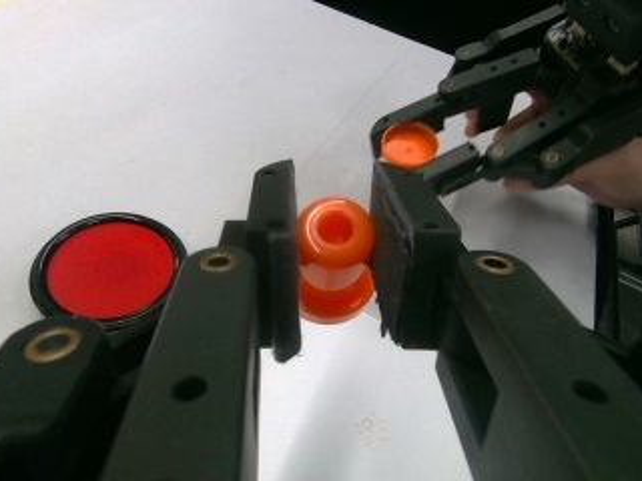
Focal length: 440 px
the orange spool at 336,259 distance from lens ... 4 inches
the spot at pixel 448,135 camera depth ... 14 inches
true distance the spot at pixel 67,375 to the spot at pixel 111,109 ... 11 inches
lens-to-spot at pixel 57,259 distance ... 8 inches
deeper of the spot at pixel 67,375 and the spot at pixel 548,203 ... the spot at pixel 548,203
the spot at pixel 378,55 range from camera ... 17 inches
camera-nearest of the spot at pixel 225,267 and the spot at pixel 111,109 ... the spot at pixel 225,267
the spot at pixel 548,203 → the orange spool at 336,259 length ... 11 inches
